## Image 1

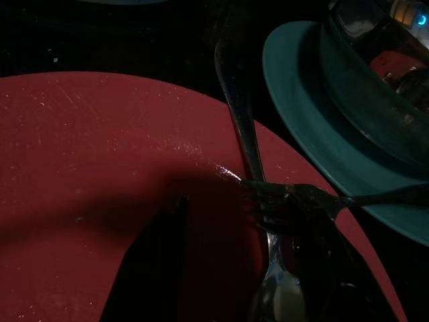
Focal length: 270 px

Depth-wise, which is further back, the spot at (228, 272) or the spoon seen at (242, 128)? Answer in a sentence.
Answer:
The more distant is the spoon seen at (242, 128).
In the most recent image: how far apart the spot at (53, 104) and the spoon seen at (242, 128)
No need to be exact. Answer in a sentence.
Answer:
I get 3 inches.
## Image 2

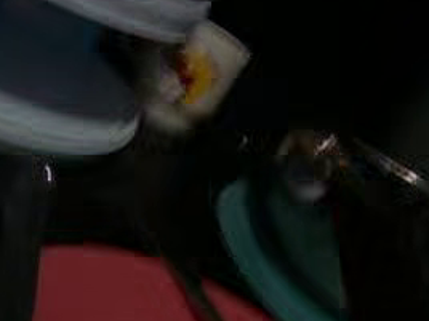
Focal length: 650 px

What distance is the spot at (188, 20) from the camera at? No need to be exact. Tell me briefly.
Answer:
Depth: 16 inches.
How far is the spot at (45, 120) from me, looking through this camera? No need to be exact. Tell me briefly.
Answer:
Close to 14 inches.
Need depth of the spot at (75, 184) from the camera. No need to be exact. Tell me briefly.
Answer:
15 inches.
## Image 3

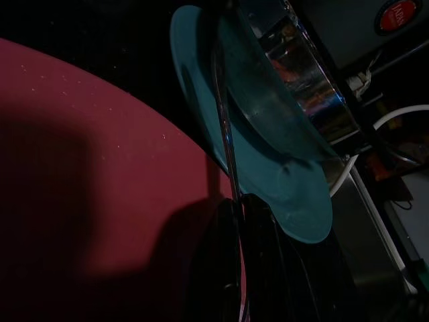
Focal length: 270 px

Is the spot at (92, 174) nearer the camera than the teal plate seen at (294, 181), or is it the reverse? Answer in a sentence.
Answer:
That's the spot at (92, 174).
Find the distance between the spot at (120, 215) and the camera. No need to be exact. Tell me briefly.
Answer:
Estimated at 4 inches.
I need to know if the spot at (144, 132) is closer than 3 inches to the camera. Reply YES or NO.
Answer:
NO
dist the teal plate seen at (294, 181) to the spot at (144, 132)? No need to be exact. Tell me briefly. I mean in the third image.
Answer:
Straight line: 6 inches.
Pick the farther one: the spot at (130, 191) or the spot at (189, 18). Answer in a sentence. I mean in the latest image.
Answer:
It would be the spot at (189, 18).
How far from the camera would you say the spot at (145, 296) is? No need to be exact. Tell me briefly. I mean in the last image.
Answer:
Estimated at 3 inches.
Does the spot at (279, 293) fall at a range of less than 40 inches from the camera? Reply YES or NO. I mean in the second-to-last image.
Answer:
YES
